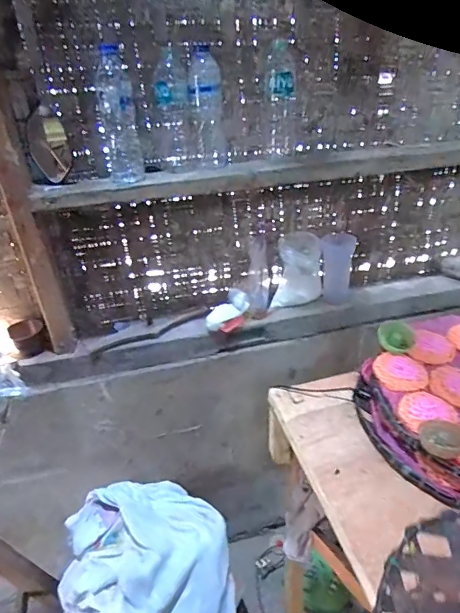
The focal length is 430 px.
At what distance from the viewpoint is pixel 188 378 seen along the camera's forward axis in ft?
3.486

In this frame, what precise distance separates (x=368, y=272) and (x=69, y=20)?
886 mm

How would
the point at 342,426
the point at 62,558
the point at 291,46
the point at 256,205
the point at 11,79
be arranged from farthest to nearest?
the point at 62,558, the point at 256,205, the point at 291,46, the point at 11,79, the point at 342,426

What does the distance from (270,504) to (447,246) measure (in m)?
0.955

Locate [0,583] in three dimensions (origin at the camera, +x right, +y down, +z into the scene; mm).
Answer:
(-625, 755, 1182)

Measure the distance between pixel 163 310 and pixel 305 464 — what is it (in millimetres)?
601

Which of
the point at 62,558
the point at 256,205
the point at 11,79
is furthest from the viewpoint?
the point at 62,558

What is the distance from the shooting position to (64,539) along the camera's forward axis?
1.200 metres

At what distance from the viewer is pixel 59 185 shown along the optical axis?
2.885ft

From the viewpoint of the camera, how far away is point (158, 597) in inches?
39.87

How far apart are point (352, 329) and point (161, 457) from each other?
616 mm

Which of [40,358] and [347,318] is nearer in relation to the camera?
[40,358]

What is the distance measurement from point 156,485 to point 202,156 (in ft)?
2.882

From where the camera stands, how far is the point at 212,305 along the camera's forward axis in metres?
1.128

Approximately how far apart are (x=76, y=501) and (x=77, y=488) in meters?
0.044

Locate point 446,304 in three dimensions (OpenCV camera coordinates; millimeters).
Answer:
(566, -5, 1134)

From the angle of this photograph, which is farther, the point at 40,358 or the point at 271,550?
the point at 271,550

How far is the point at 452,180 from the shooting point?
43.63 inches

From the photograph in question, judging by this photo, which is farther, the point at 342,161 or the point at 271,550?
the point at 271,550

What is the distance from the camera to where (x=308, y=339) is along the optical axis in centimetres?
110.0

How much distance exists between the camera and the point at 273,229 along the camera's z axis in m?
1.069

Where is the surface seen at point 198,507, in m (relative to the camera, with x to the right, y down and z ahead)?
(-0.086, 0.546, 1.177)

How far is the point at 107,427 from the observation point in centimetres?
107.7
